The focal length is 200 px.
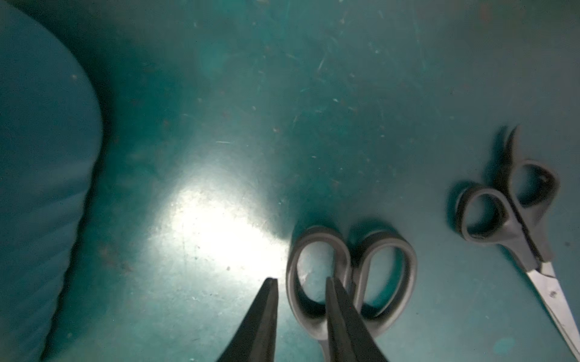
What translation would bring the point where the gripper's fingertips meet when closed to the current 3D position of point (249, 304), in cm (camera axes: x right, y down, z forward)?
(-2.6, 2.2, 3.1)

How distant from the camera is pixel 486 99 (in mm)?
104

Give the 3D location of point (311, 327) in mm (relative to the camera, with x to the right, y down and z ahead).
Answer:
(12, 80, 118)

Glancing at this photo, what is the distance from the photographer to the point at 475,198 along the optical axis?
11.5 centimetres

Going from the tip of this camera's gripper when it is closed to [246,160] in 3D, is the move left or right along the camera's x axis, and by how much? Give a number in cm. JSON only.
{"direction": "left", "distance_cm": 2.4}

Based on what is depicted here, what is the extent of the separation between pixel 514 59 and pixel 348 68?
0.083 meters

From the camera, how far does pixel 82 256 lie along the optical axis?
0.117 m

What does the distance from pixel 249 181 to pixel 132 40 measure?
84 millimetres

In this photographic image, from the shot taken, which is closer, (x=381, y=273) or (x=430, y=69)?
(x=430, y=69)

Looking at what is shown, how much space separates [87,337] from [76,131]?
0.126m

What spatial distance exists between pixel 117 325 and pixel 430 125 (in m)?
0.215

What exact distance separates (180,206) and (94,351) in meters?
0.112

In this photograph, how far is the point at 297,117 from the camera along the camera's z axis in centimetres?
10.5

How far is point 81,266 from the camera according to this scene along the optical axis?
11.8cm

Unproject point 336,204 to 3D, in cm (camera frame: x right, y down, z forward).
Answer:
(2.6, 1.3, 11.4)

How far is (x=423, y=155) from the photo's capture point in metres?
0.109

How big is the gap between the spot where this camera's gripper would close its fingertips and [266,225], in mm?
36

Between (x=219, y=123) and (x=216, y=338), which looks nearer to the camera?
(x=219, y=123)

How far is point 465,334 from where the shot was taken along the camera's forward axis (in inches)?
5.23

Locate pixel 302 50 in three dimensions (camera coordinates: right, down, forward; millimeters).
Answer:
(6, -59, 99)

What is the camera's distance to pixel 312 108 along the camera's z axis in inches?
4.09

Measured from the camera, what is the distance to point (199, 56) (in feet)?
0.323

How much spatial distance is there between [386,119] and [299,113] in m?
0.045

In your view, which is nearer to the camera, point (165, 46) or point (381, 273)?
point (165, 46)

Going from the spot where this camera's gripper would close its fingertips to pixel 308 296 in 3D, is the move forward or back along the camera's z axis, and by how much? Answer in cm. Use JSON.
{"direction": "forward", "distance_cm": 3.1}
